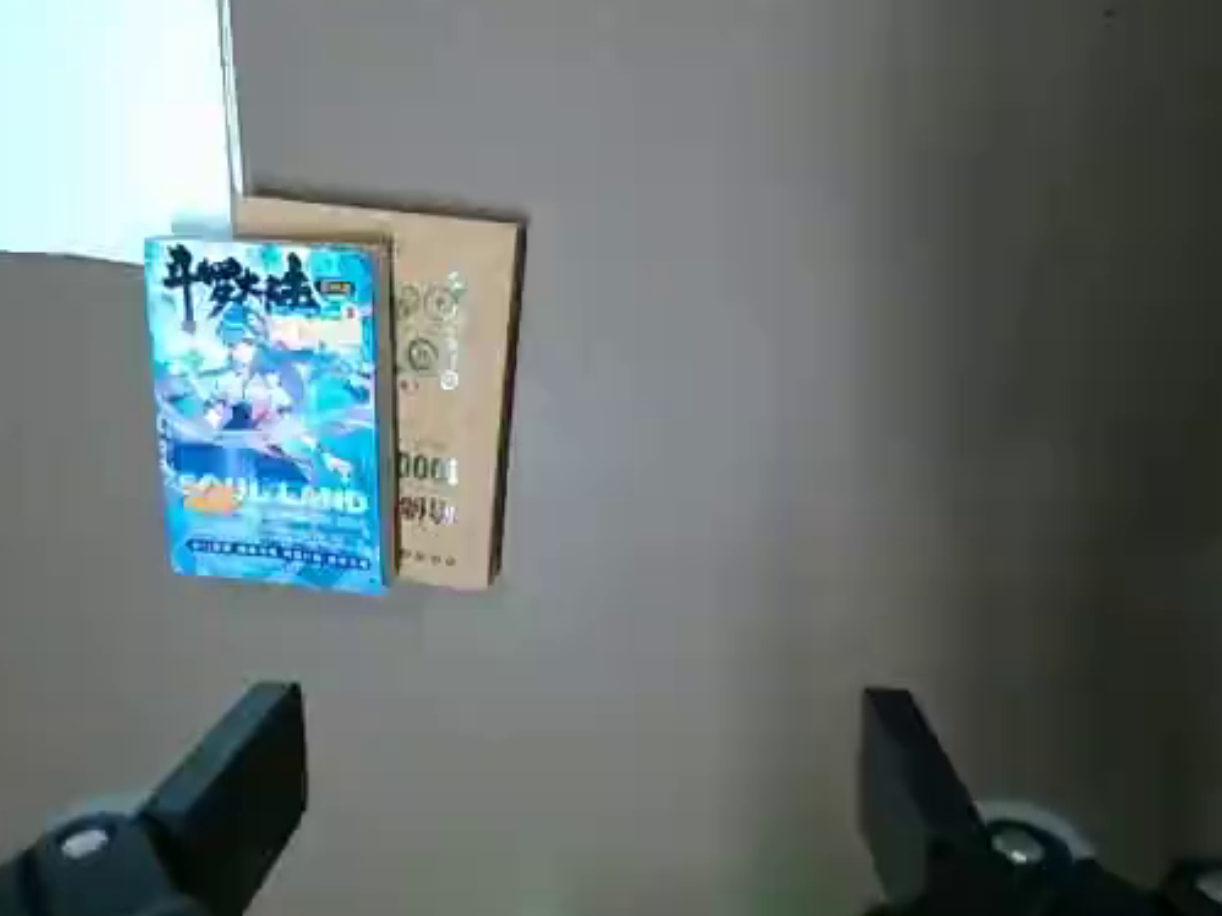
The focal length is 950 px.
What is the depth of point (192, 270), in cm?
55.0
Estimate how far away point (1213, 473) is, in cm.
56.6
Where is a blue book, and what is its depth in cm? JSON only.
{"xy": [270, 417], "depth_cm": 56.5}
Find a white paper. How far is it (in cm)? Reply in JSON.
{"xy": [50, 13], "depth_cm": 55.2}
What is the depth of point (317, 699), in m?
0.650
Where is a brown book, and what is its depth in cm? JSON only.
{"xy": [451, 393], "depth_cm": 57.6}
